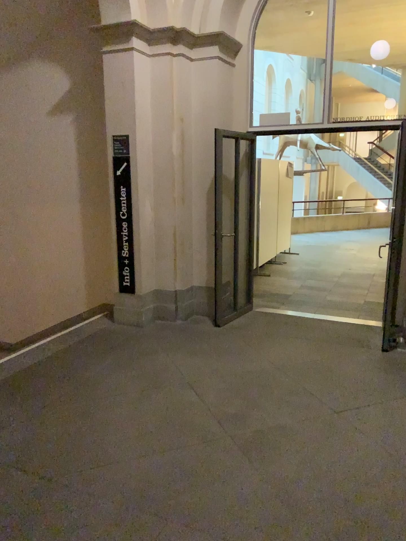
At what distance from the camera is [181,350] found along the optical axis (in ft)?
14.2

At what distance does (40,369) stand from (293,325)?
2.65 metres

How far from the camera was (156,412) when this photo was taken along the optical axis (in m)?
3.23

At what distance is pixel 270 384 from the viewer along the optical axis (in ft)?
12.0

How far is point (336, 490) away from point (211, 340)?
2315 mm

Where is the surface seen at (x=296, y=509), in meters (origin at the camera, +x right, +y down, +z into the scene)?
(0.47, 1.22, 2.29)

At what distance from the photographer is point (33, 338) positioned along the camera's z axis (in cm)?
468

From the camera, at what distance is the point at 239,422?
3.09 metres

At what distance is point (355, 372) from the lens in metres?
3.85

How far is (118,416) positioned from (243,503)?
3.84 feet

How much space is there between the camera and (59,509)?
2297 millimetres

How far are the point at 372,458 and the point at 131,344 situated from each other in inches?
100

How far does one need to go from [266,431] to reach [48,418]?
59.1 inches

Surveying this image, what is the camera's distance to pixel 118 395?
137 inches

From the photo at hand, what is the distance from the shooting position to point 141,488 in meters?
2.44

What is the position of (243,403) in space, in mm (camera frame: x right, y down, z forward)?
(292, 1001, 3346)

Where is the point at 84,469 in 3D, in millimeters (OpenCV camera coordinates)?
(-687, 1155, 2598)
